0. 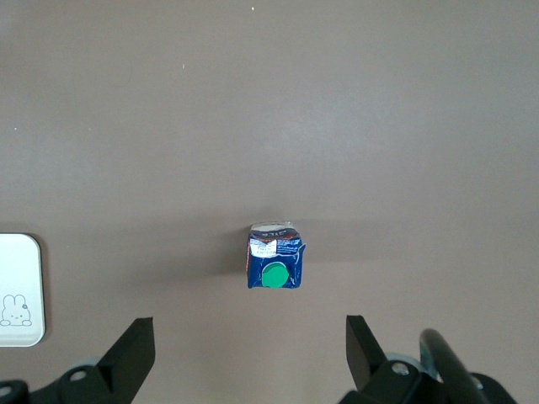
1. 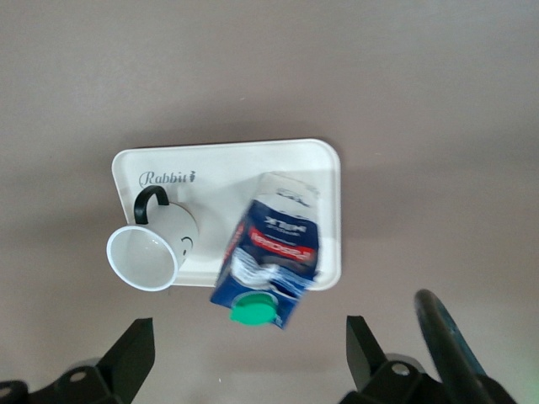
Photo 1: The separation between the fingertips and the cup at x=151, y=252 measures 32.1cm.
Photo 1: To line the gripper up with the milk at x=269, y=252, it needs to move 1.0cm to the right.
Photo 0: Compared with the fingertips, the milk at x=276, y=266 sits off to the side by 1.8cm to the right.
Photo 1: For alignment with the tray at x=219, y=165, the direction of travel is left.
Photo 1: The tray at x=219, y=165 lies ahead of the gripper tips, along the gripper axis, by 27.3cm.
